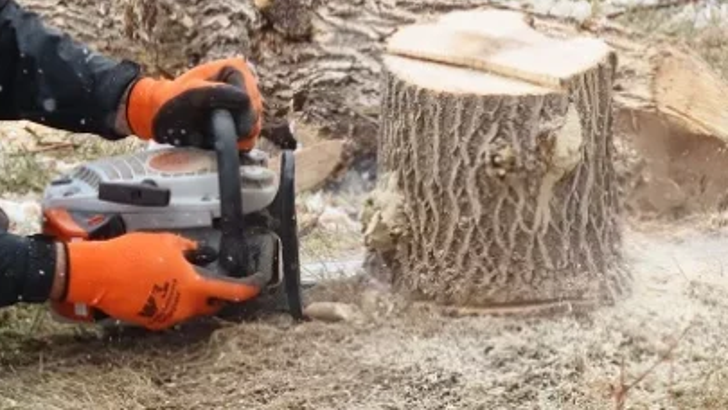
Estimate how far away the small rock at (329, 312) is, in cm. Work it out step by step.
Edge pixels: (303, 312), (360, 312)
Physical span ≈ 13.5 cm
Apparent span = 360 − 303 = 57 px
Focal length ≈ 2810 px
Distance = focal length × physical span / apparent span = 2810 × 13.5 / 57 = 665.5 cm
